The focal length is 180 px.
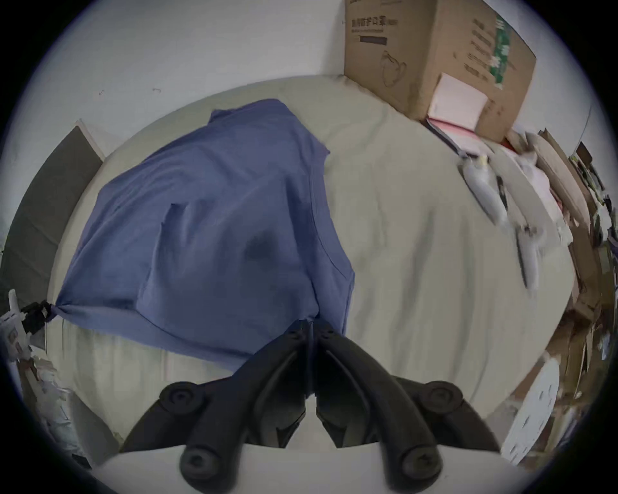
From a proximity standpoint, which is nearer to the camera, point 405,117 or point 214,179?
point 214,179

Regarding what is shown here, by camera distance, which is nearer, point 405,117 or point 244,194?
point 244,194

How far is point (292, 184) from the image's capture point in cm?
21.3

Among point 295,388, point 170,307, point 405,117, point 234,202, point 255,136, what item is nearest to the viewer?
point 295,388

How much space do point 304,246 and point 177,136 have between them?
0.506 meters

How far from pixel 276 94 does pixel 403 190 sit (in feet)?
1.698

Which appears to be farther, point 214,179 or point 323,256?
point 214,179

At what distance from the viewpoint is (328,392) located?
0.235 feet

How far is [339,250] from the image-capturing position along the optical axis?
17.4 cm

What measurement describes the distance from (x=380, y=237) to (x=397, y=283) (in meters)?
0.052

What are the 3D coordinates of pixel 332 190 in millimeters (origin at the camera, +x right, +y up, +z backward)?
(29, 70, -218)

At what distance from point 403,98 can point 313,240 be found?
494 mm

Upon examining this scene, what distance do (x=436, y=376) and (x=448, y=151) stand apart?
0.402m

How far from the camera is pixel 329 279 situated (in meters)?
0.160

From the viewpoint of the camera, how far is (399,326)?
0.141 metres

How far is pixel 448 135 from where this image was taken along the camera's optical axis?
29.9 cm

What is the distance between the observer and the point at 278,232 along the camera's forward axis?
18.8 cm

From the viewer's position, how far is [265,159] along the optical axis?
23.0cm

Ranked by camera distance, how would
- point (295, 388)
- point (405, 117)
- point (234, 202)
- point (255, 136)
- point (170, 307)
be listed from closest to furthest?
1. point (295, 388)
2. point (170, 307)
3. point (234, 202)
4. point (255, 136)
5. point (405, 117)

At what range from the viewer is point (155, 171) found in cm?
24.4

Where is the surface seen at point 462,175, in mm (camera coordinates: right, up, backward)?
(282, 132, -241)

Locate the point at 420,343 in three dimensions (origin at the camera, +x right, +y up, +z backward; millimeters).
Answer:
(101, -88, -131)
